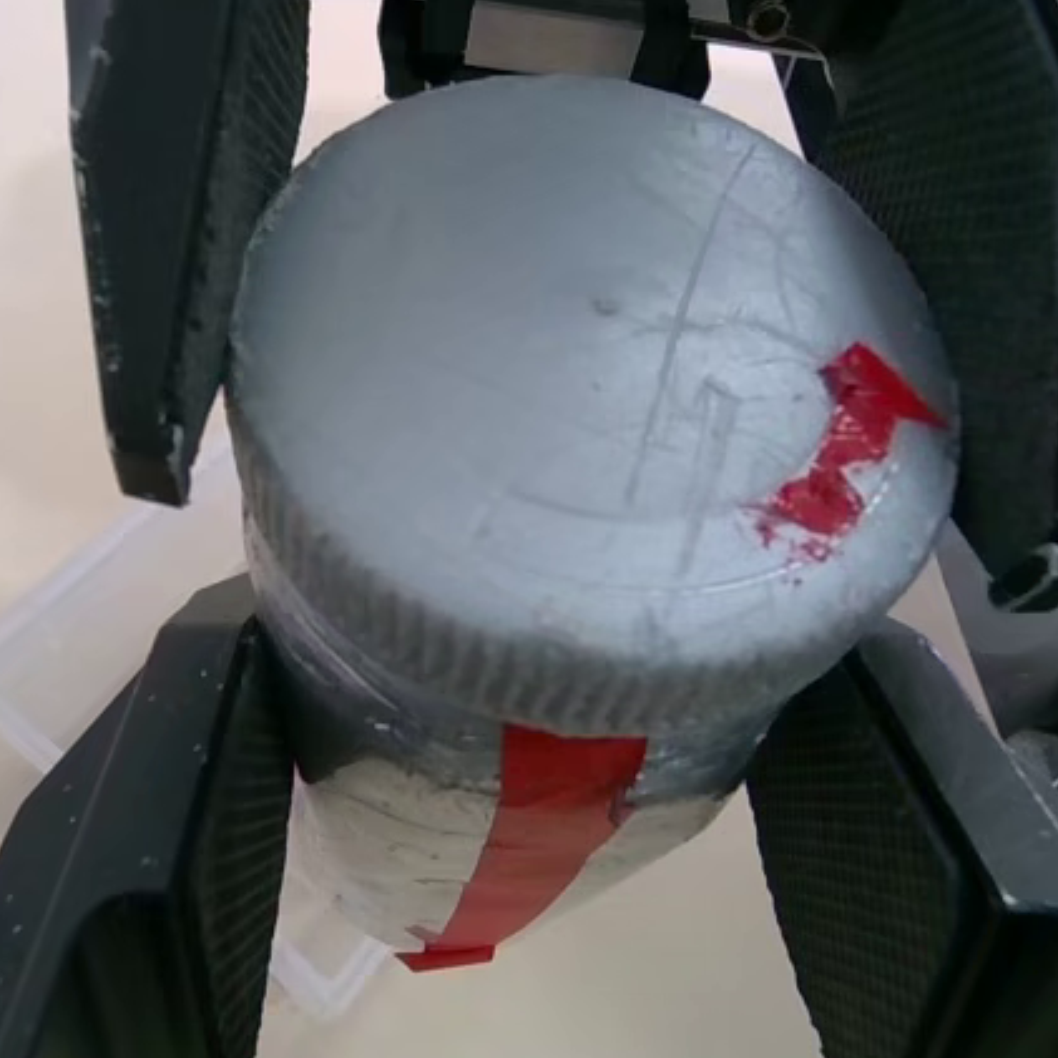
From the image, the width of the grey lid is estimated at 0.044m.
